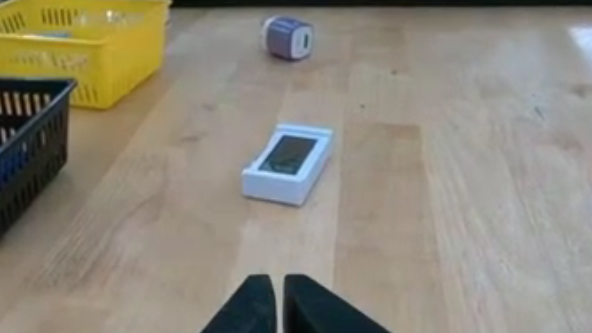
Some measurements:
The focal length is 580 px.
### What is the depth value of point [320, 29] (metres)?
0.574

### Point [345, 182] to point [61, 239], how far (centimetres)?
15.9

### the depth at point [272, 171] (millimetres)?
314

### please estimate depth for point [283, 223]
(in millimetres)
300

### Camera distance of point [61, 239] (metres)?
0.284

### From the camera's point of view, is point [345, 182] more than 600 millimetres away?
No

